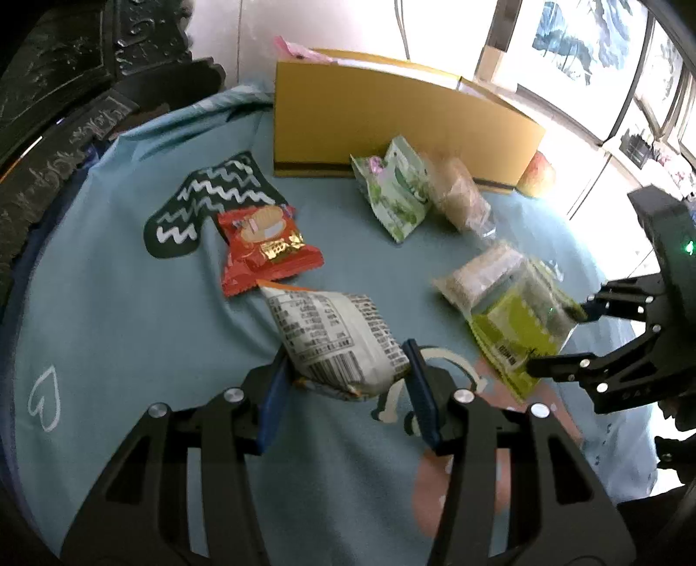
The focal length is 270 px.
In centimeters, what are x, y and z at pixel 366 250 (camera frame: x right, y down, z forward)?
(1.5, -2.1, 20.9)

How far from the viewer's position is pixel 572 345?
0.600 ft

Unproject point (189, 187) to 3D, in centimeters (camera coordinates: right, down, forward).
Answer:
(-15.2, -8.6, 21.5)

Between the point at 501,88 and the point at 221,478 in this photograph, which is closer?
the point at 221,478

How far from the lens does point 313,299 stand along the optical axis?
103 millimetres

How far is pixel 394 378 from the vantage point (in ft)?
0.315

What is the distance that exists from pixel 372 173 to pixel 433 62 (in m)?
0.393

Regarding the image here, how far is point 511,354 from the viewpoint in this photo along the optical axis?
0.162 metres

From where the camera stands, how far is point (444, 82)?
0.363 meters

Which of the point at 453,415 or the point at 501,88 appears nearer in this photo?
the point at 453,415

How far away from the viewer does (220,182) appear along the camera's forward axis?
0.223 metres

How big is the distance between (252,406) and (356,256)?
5.78 inches

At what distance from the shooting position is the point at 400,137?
234 mm

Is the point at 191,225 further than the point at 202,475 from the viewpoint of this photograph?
Yes

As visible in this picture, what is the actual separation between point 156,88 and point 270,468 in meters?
0.487

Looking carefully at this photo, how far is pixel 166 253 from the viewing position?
177 mm

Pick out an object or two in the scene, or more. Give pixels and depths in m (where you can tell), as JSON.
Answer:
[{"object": "yellow shoe box", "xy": [390, 126], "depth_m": 0.225}, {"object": "blue cartoon-printed cloth", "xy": [109, 305]}, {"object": "red biscuit pack", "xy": [265, 247], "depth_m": 0.164}, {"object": "white snack packet", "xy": [334, 337], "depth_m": 0.097}]

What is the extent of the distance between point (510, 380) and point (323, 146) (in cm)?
25.5
